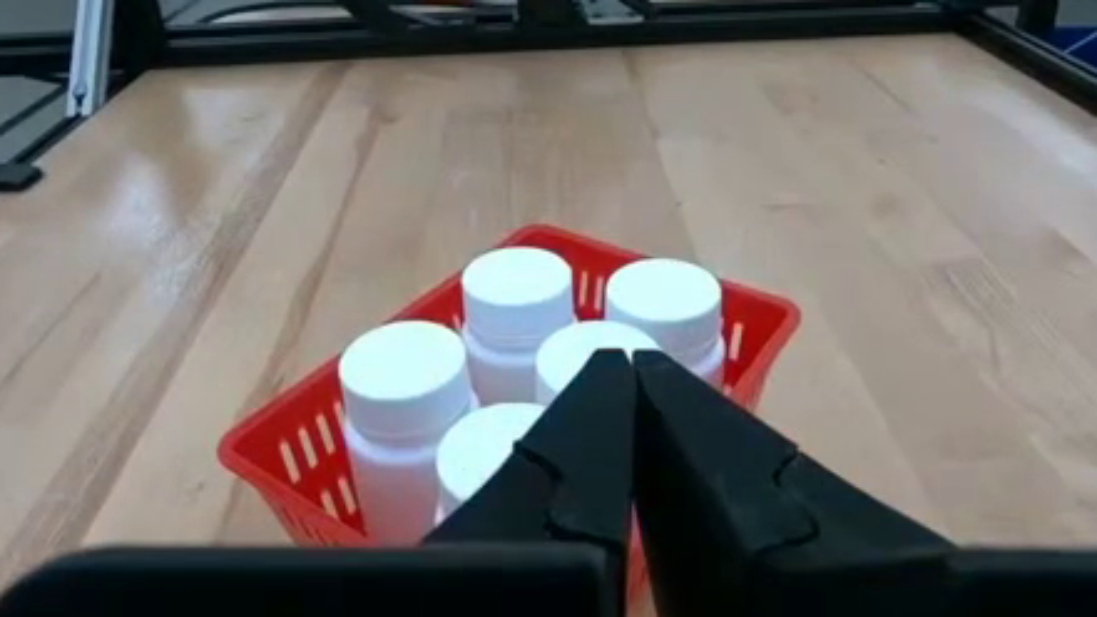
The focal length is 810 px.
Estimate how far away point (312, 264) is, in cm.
41.7
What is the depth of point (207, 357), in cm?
35.1
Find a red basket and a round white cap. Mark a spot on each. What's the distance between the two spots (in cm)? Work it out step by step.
Red basket: pixel (279, 451), depth ~ 23.5 cm
Round white cap: pixel (401, 366), depth ~ 22.2 cm
Offset across the image ~ 4.7 cm
Depth offset = 23.5 - 22.2 = 1.3 cm
Distance = sqrt(offset across the image**2 + depth offset**2) = sqrt(4.7**2 + 1.3**2) = 4.9 cm
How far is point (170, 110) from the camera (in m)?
0.625
